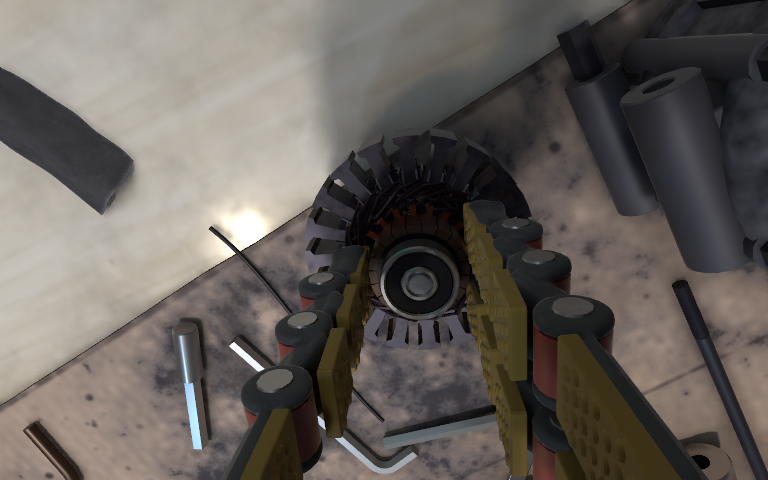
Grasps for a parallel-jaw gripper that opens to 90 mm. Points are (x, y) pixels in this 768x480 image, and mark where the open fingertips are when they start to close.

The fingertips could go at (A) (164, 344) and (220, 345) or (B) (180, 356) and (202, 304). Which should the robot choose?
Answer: A

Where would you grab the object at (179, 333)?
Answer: [[167, 384], [228, 385]]

